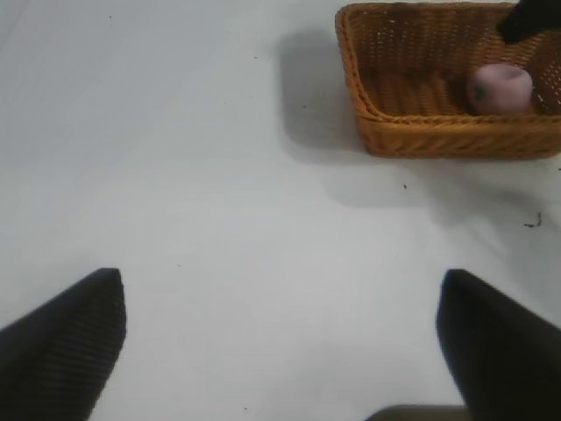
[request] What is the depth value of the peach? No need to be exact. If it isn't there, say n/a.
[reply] 0.44 m.
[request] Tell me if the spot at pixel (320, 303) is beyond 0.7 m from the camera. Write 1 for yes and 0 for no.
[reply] 0
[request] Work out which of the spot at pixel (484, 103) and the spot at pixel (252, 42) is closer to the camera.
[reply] The spot at pixel (484, 103).
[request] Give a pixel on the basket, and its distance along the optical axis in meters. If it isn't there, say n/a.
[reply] (438, 135), 0.39 m
